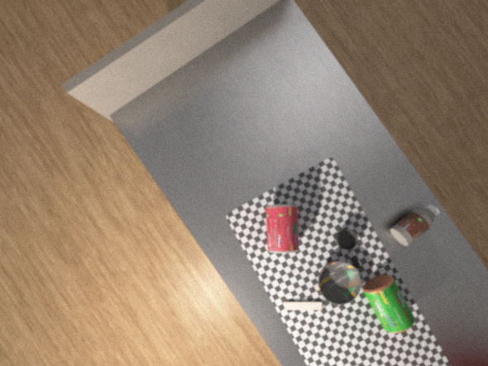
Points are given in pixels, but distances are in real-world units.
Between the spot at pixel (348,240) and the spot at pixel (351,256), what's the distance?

4.1 centimetres

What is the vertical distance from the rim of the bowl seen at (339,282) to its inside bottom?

2.5 centimetres

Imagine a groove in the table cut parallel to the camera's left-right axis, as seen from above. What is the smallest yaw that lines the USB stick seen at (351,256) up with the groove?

60 degrees

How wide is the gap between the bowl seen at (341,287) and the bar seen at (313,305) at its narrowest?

1.9 centimetres

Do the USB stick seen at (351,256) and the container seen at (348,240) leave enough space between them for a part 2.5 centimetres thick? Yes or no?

no

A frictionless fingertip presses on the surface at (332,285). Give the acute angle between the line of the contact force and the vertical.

0 degrees

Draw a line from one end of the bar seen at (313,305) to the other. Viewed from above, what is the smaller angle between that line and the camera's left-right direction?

1 degree

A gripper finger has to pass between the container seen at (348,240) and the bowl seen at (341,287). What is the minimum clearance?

2.9 centimetres

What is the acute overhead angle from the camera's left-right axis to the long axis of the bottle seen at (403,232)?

38 degrees

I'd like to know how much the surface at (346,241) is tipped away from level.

1 degree

